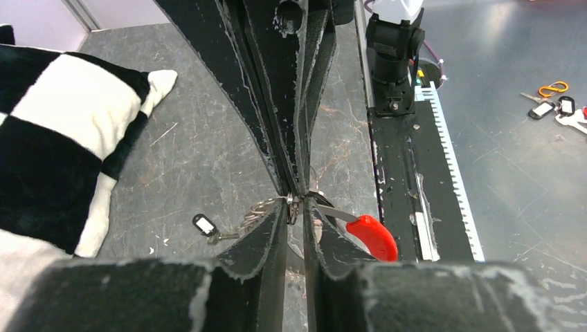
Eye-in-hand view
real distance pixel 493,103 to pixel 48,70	74 cm
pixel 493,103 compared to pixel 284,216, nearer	pixel 284,216
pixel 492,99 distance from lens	53 cm
